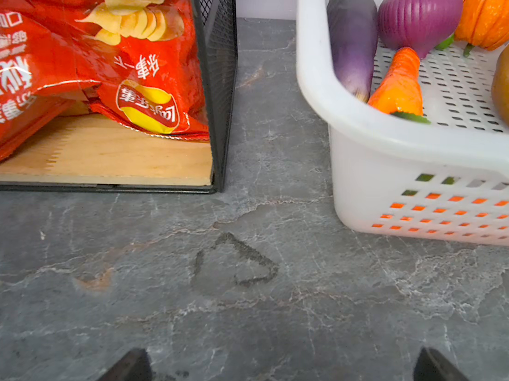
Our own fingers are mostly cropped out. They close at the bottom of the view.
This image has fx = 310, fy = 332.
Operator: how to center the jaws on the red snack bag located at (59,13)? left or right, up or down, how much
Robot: 5.5 inches to the left, then 3.6 inches up
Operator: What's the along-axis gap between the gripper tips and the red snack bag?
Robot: ~6.4 inches
